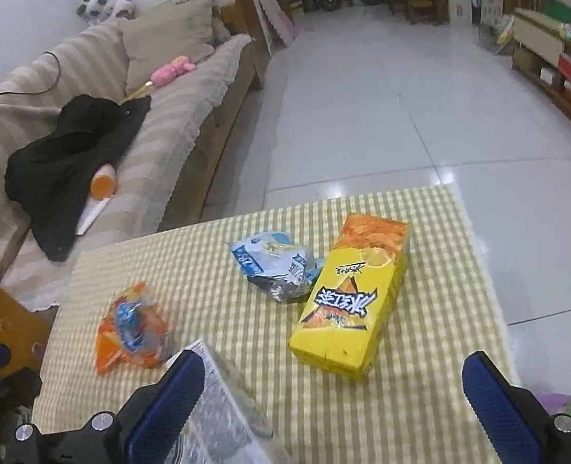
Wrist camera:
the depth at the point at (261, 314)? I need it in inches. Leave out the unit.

11.1

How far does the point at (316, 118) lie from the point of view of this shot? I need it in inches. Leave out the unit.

55.4

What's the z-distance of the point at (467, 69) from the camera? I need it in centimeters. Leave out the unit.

147.8

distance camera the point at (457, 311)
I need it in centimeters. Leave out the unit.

22.8

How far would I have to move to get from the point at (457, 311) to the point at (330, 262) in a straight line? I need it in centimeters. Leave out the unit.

11.3

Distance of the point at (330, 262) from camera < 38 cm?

yes

